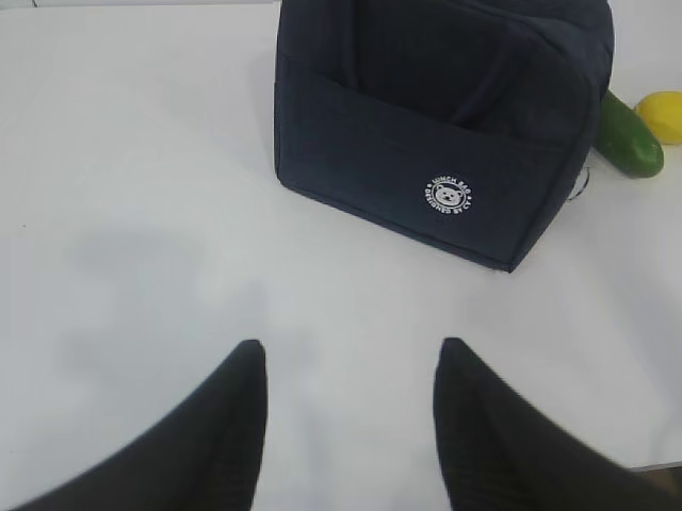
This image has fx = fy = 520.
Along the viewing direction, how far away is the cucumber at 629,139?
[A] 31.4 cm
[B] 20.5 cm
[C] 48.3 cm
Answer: C
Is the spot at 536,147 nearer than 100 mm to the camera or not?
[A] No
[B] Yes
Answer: A
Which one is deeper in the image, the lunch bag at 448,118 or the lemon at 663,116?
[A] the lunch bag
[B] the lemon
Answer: B
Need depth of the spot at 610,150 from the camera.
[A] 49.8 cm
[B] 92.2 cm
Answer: A
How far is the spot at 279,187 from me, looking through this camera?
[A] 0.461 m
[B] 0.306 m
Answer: A
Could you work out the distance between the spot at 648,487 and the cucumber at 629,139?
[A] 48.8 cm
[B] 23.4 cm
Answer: A
